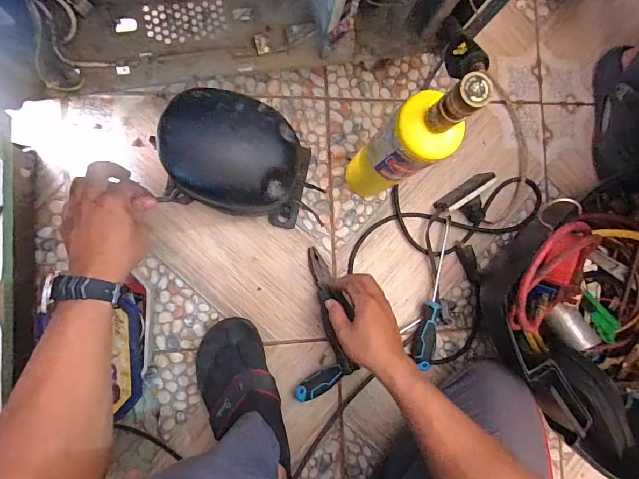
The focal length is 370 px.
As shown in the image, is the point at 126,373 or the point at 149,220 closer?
the point at 126,373

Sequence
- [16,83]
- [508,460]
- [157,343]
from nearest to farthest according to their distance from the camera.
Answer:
[508,460] → [16,83] → [157,343]

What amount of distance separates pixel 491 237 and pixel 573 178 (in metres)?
0.197

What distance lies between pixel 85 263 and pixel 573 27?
911 millimetres

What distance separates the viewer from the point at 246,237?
59.5cm

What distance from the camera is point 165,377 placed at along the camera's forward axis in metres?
0.562

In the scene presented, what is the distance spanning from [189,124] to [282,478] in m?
0.454

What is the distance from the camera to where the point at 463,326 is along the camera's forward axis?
0.639m

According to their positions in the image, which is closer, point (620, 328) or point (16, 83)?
point (16, 83)

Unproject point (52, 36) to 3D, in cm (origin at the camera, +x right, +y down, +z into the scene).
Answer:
(-33.0, -25.0, 46.1)

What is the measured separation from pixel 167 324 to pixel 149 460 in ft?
0.667

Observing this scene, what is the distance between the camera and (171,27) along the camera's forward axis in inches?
19.53

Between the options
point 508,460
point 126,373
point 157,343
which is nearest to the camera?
point 508,460

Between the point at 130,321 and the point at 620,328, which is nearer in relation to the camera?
the point at 130,321

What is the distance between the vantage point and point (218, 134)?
415 mm

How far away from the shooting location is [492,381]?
1.687ft

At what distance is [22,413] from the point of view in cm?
31.2

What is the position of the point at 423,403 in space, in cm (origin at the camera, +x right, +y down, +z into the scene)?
(11.6, 18.4, 40.7)

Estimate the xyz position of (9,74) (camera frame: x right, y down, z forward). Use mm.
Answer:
(-338, -180, 404)

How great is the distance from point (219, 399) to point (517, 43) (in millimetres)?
800

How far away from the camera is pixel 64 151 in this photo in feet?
1.816

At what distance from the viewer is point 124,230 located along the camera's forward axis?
0.411 meters

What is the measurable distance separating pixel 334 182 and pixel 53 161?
16.86 inches
